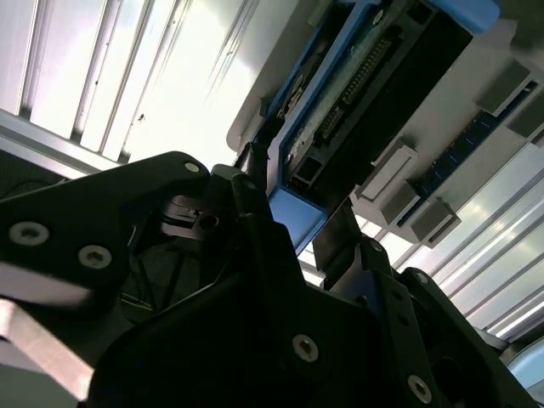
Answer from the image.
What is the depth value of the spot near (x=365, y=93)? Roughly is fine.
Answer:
~10 centimeters
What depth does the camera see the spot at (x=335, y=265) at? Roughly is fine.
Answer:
~13 centimeters
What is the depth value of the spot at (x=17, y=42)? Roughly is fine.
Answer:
~23 centimeters
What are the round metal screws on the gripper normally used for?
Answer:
Fastening parts together
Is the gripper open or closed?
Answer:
At least partly open
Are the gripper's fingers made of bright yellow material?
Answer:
No, the gripper's fingers are black.
